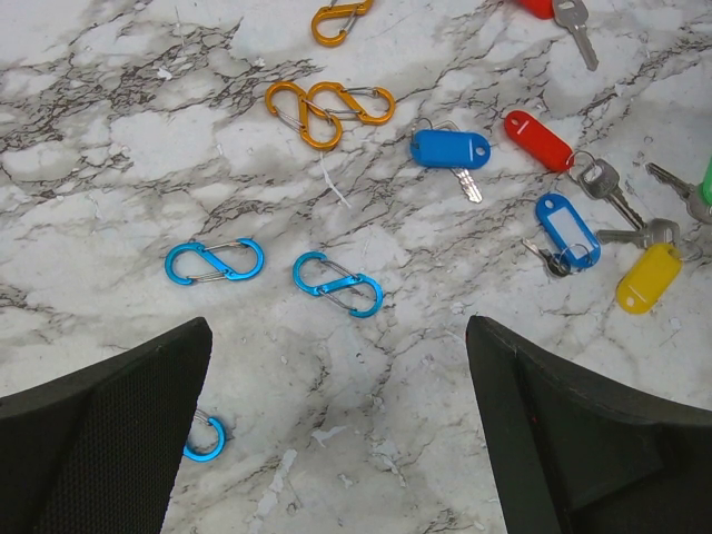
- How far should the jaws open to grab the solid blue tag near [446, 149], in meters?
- roughly 0.022 m
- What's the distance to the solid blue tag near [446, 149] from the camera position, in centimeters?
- roughly 25.2 cm
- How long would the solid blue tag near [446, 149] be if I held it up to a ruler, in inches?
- roughly 1.9 in
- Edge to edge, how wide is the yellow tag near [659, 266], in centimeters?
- roughly 2.3 cm
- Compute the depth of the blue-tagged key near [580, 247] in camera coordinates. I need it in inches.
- roughly 9.8 in
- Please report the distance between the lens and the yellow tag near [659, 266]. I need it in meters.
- roughly 0.252 m
